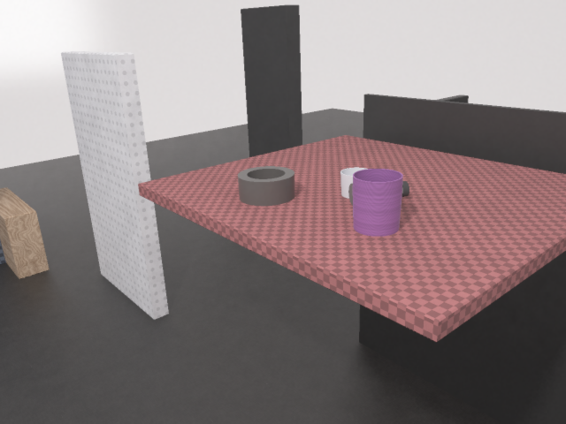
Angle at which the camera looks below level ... 20 degrees
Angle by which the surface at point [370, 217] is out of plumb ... 2 degrees
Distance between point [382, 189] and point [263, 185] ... 25.7 cm
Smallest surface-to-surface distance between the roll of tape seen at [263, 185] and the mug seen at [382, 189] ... 15.1 cm
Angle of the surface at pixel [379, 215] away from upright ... 2 degrees
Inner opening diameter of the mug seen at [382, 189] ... 7.6 cm
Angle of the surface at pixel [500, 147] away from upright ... 0 degrees
